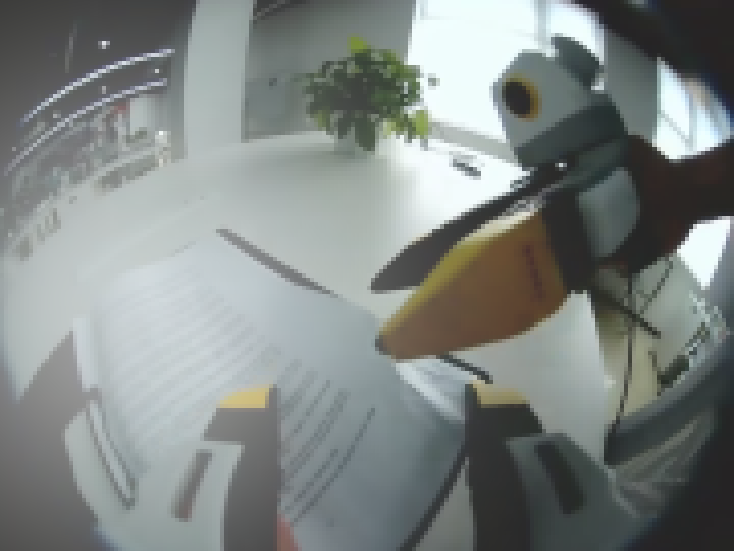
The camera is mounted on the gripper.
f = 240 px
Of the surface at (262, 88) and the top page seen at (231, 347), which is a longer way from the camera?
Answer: the surface at (262, 88)
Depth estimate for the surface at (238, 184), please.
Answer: 391 mm
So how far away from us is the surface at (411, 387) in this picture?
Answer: 123 mm
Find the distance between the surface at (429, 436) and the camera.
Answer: 101 mm
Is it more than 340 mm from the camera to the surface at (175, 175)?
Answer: yes
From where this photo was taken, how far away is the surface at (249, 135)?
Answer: 2759 mm
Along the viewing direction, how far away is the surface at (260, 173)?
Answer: 444 mm
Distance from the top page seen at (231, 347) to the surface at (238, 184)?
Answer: 371 mm
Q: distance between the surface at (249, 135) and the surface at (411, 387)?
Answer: 3744 mm
